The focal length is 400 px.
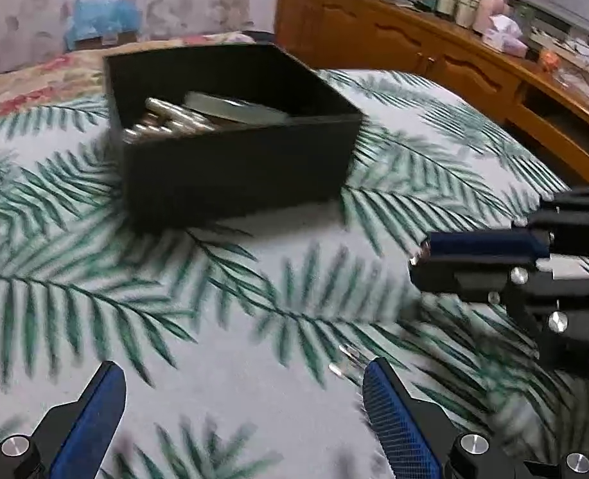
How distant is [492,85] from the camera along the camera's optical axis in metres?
1.141

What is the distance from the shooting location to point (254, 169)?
0.632 feet

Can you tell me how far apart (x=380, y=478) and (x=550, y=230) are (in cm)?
13.0

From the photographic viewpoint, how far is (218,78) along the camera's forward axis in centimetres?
27.1

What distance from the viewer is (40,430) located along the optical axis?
0.227ft

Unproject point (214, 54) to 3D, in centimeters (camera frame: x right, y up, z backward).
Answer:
(-5.4, 13.4, -25.9)

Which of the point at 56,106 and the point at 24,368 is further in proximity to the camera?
the point at 56,106

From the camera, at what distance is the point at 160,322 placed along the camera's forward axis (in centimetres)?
15.8

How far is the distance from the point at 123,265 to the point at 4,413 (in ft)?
0.293

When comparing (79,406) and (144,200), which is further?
(144,200)

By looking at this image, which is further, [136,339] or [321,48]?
[321,48]

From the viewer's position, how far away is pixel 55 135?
0.245 metres

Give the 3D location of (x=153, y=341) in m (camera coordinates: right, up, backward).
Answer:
(-0.058, -0.042, -0.151)

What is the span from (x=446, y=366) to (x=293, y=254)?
0.307 ft

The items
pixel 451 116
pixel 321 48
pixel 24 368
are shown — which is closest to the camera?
pixel 24 368

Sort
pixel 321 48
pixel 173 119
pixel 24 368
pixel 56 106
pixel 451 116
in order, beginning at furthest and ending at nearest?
pixel 321 48, pixel 451 116, pixel 56 106, pixel 173 119, pixel 24 368

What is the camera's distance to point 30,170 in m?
0.214

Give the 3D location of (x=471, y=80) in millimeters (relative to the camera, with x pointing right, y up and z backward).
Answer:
(631, 556, -1212)

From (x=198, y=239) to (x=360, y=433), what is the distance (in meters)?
0.121

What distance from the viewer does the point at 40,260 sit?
167 millimetres

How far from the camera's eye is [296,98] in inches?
10.29

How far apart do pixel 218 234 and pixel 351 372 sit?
96 mm

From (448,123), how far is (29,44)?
1.991 m
